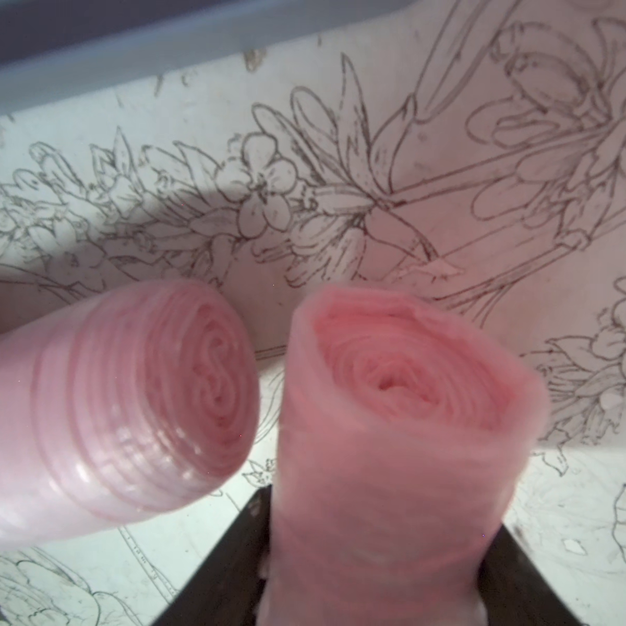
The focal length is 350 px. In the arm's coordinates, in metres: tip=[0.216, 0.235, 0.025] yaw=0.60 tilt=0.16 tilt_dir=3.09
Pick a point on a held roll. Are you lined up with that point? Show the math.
Held roll: pixel (89, 412)
Where the gripper would land: (375, 450)
Error right in the picture ≈ -0.047 m
Error up in the picture ≈ 0.042 m
Picture right, in the arm's axes = (cos(yaw), sin(yaw)) = (cos(0.60), sin(0.60)) = (0.825, 0.565)
Picture up, in the arm's axes = (-sin(yaw), cos(yaw)) = (-0.565, 0.825)
Move = error right · picture right + error up · picture up = -0.047 · (0.825, 0.565) + 0.042 · (-0.565, 0.825) = (-0.063, 0.008) m
Target = tip + move = (0.216, 0.235) + (-0.063, 0.008) = (0.153, 0.243) m
Distance to move = √((-0.063)² + 0.008²) = 0.064 m
Lined up (within 0.02 m)? 0.064 ≥ 0.02, so no
